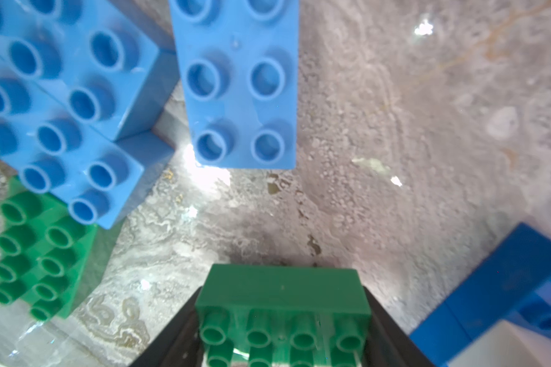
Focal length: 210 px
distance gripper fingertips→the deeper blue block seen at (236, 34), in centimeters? about 9.5 cm
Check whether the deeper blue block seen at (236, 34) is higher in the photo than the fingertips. yes
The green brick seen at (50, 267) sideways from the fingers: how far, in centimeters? 9.1 cm to the left
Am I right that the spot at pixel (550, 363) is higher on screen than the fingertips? no
